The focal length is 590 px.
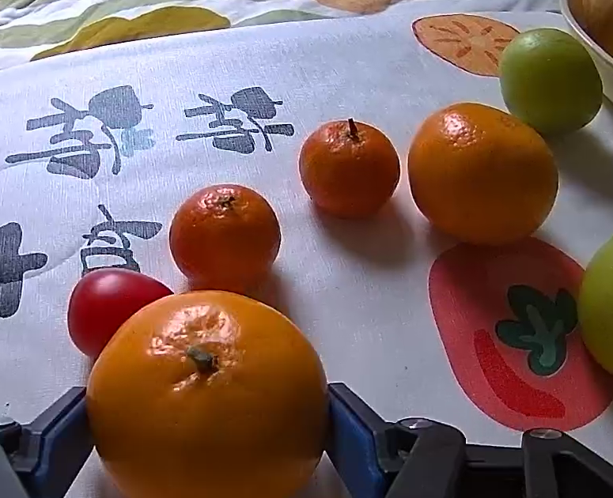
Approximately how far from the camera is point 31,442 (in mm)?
99

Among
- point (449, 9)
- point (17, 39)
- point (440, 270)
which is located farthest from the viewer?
point (449, 9)

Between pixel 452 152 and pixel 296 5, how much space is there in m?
0.616

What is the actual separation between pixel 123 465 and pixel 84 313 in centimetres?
5.9

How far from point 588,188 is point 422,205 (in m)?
0.102

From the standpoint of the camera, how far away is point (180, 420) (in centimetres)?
11.5

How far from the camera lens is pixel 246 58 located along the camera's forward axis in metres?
0.311

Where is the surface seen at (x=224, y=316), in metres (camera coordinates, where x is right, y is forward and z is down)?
(-0.018, 0.132, 0.015)

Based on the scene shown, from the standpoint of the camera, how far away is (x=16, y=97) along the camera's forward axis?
27.9cm

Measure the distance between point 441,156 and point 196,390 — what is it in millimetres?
126

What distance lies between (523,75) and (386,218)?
0.335 feet

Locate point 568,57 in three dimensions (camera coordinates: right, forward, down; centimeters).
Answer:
(12.5, 24.8, -8.9)

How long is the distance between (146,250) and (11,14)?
76.3 centimetres

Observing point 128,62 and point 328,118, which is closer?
point 328,118

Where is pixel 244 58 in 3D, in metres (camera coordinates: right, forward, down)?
(-0.031, 0.309, -0.104)

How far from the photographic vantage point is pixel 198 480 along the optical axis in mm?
115

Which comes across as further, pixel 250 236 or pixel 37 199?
pixel 37 199

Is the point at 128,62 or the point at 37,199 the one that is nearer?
the point at 37,199

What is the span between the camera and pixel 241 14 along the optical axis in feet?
2.351

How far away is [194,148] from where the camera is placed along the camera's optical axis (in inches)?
10.03

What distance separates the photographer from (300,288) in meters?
0.206

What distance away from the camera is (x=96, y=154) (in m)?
0.249

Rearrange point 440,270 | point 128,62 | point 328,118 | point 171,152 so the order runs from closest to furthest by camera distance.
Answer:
point 440,270
point 171,152
point 328,118
point 128,62
